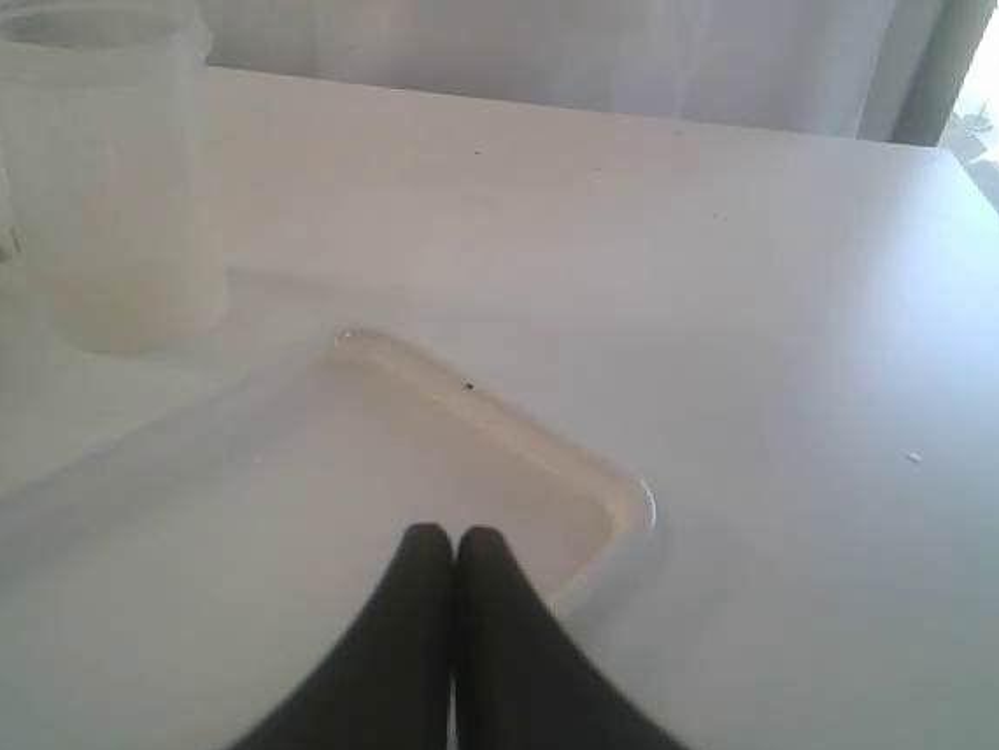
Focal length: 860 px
Quick check: is the end effector to the right of the white tray at (93, 631)?
yes

Which way, right or left, must a person slide the frosted plastic cup in this image to put it in line with the gripper?
right

Would moving the gripper ahead by 40cm carry its fingertips past the frosted plastic cup?
yes

In which vertical direction within the image would the gripper move away from the frosted plastic cup?
down

Would the gripper fingertips undershoot the white tray at (93, 631) given a forward move of 30cm?
no

To drag the white tray at (93, 631) across to the frosted plastic cup, does it go up or down in the image?
up

